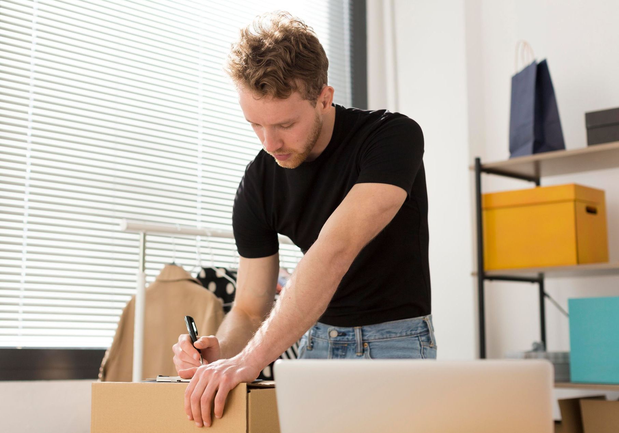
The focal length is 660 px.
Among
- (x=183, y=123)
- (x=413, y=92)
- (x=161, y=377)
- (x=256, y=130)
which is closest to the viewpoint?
(x=161, y=377)

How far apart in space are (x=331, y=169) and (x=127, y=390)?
653 mm

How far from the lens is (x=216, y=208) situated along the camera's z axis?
2.53m

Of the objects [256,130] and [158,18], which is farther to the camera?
[158,18]

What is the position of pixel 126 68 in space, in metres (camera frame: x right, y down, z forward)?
(-0.65, -0.52, 2.34)

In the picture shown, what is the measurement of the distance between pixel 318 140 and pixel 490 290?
5.27 ft

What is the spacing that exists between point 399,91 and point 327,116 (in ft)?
5.67

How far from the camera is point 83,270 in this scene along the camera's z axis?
2121mm

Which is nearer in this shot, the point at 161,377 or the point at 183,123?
the point at 161,377

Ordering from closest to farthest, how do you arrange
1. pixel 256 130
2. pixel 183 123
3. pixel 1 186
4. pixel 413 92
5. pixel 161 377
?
pixel 161 377, pixel 256 130, pixel 1 186, pixel 183 123, pixel 413 92

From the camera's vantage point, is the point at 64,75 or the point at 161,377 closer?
the point at 161,377

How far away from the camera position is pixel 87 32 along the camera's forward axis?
2.25 m

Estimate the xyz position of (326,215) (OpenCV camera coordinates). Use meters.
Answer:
(0.04, 0.00, 1.46)

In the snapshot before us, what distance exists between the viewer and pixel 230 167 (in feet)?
8.57

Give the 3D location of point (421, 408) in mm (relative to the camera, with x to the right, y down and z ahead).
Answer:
(116, 199, 685)

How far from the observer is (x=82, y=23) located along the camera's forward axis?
225 centimetres

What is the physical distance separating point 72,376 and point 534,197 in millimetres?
1653

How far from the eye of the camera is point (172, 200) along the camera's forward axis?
7.89 feet

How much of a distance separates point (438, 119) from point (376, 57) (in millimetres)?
505

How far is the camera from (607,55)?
2.56 m

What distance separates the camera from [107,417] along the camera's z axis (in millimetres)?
1061

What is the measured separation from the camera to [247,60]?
4.33 feet

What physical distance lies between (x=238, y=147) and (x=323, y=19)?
84cm
